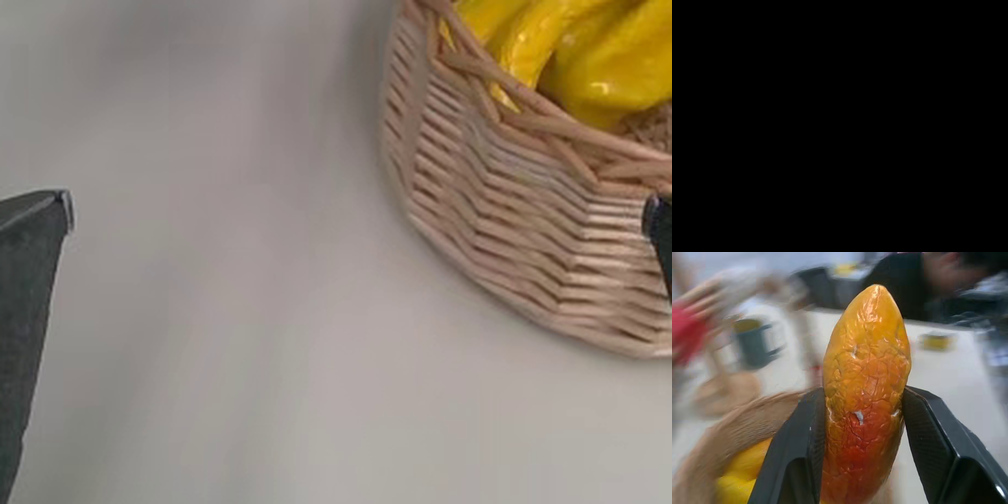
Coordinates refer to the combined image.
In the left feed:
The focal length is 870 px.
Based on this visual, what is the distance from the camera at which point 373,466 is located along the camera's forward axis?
0.975 ft

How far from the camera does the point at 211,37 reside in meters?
0.41

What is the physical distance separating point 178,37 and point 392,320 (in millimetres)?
182

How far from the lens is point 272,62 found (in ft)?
1.32

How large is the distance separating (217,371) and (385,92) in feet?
0.41

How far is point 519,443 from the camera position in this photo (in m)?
0.30

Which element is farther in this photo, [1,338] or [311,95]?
[311,95]

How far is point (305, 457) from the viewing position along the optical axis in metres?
0.30

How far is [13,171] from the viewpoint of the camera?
0.36 meters

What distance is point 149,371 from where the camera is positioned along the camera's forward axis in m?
0.31

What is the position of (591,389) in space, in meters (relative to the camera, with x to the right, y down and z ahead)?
(0.089, 0.047, 0.315)

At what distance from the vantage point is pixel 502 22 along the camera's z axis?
0.34 meters

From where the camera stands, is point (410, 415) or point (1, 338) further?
point (410, 415)

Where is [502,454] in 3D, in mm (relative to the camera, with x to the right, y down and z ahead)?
(55, 66, 300)

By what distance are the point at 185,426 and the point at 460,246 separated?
0.383 ft

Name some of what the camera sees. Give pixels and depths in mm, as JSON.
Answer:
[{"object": "wicker basket", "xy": [637, 150], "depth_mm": 243}]

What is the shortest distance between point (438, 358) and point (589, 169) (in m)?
0.10
